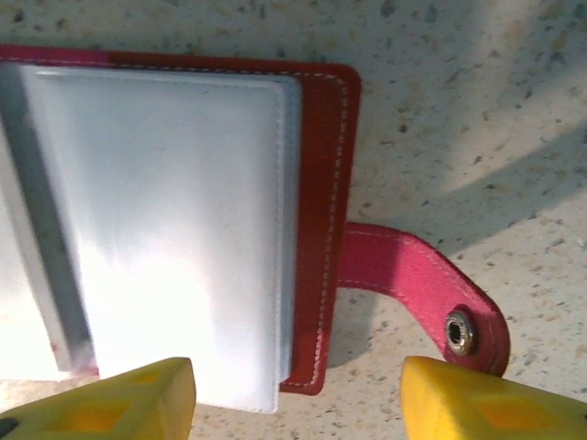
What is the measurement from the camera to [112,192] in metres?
0.10

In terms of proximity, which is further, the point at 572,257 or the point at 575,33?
the point at 572,257

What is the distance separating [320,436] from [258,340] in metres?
0.06

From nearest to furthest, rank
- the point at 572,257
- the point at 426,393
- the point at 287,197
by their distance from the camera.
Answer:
the point at 426,393
the point at 287,197
the point at 572,257

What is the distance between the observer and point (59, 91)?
8.7 cm

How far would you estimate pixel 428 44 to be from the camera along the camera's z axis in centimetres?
9.2

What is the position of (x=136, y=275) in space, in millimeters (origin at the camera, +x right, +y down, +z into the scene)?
(-43, 15, 107)

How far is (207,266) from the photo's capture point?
0.11m

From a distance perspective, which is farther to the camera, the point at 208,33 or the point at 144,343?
the point at 144,343

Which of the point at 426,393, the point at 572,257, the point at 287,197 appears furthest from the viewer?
the point at 572,257

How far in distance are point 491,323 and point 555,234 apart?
2.02 inches

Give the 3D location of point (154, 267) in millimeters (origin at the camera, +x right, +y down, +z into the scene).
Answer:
(-38, 13, 106)

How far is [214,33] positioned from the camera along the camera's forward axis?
0.300 feet

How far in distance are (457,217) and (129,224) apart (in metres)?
0.09

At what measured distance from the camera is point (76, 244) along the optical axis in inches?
4.08

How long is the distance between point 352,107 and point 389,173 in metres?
0.02

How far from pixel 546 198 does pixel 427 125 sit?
0.04 metres

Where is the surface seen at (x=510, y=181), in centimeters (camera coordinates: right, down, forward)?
(5.9, -1.0, 10.6)

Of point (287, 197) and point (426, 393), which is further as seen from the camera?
point (287, 197)

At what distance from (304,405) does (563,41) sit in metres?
0.14

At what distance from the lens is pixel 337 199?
0.10m

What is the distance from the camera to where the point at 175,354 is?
120mm

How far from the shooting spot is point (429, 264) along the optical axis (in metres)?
0.10
